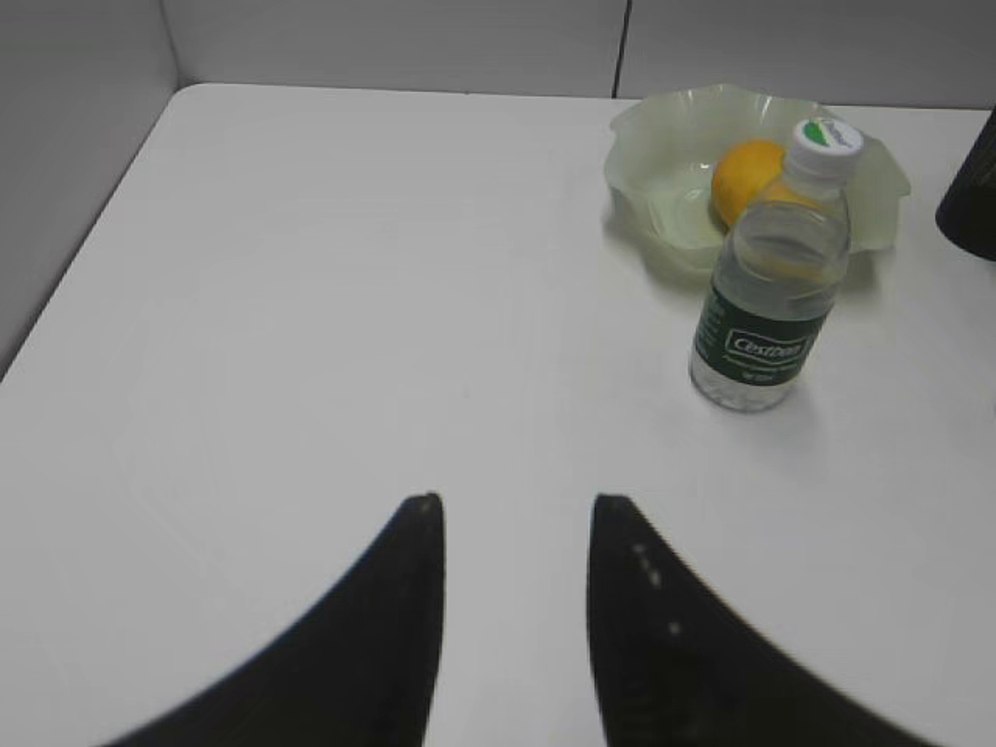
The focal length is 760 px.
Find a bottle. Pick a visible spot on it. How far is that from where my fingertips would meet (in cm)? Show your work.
Where the fingertips would meet: pixel (515, 571), depth ≈ 12.0 cm
Bottle: pixel (780, 271), depth ≈ 38.2 cm
Forward = object depth − fingertip depth = 38.2 − 12.0 = 26.2 cm
Right of the fingertips ≈ 13.7 cm
Down from the fingertips ≈ -7.2 cm
Distance = √(forward² + right² + down²) = √(26.2² + 13.7² + (-7.2)²) = 30.4 cm
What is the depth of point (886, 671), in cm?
35.1
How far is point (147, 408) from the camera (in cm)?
43.9
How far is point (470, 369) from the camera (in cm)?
46.9
